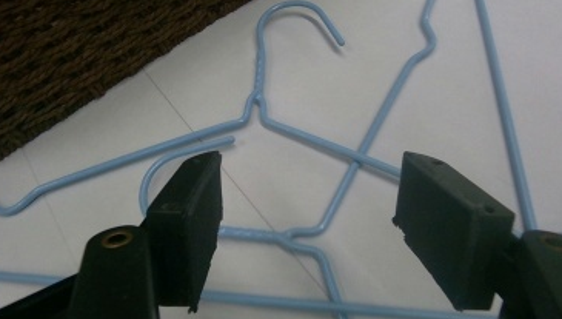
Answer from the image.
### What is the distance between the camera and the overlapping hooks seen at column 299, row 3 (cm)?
around 24.6cm

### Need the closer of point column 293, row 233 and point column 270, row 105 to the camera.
point column 293, row 233

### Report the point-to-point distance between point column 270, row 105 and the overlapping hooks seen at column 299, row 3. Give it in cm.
around 9.1cm

